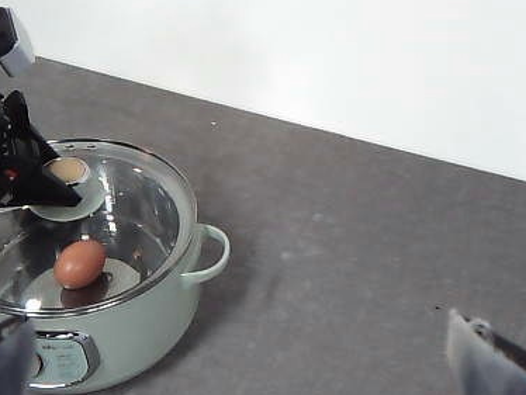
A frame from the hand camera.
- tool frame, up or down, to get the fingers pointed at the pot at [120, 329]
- Down.
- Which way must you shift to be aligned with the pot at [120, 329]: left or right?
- Left.
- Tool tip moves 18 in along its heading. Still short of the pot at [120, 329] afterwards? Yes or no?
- No.
